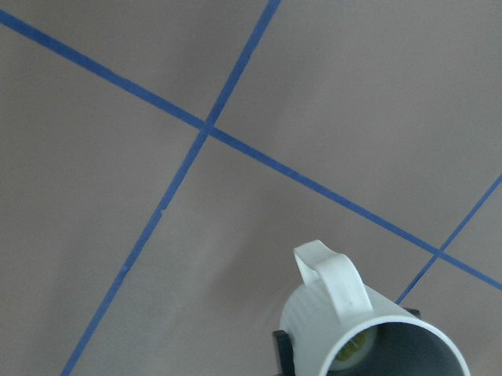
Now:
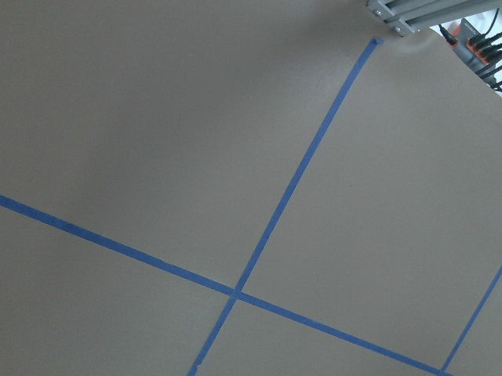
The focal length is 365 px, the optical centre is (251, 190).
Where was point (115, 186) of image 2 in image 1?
out of view
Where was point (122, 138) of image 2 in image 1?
out of view
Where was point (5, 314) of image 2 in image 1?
out of view
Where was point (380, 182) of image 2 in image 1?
[394, 20]
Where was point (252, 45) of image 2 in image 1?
out of view
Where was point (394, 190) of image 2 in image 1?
[410, 33]
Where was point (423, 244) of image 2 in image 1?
[435, 109]
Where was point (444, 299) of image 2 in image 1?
[449, 180]
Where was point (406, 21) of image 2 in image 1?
out of view
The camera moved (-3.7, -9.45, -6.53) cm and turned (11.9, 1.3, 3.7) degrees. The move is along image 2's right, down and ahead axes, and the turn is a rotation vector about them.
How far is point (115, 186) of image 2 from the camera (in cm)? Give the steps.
In image 1: out of view, so can't triangulate
Depth by eye ≈ 38.2 cm
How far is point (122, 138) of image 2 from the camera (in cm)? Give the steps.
In image 1: out of view, so can't triangulate
Depth by eye ≈ 37.4 cm
